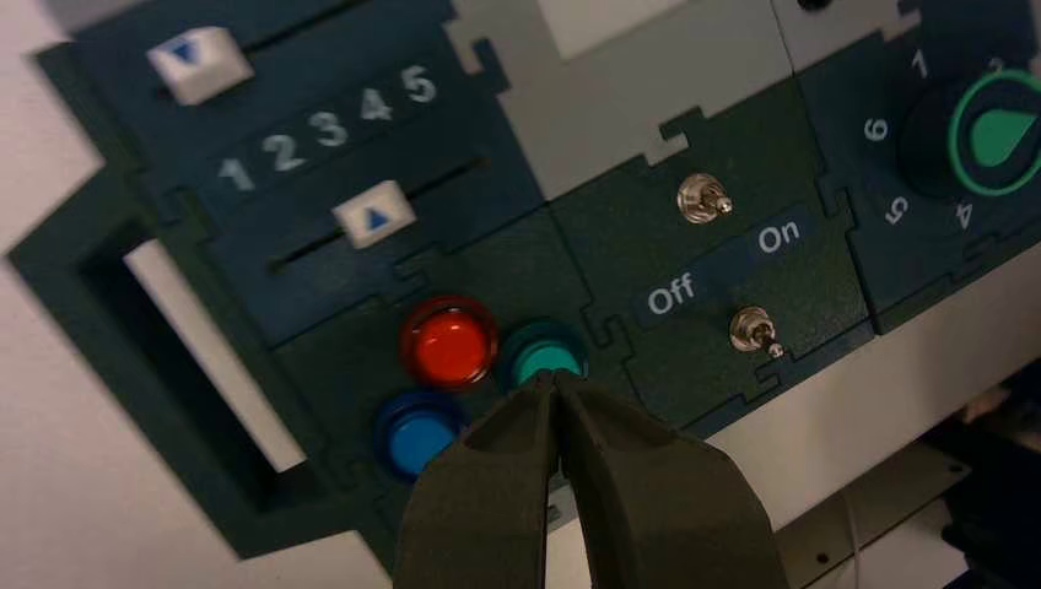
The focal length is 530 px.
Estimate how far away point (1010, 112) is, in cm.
17.9
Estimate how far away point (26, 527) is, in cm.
24.2
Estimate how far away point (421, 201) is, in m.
0.17
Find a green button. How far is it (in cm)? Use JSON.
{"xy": [548, 355], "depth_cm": 17.5}
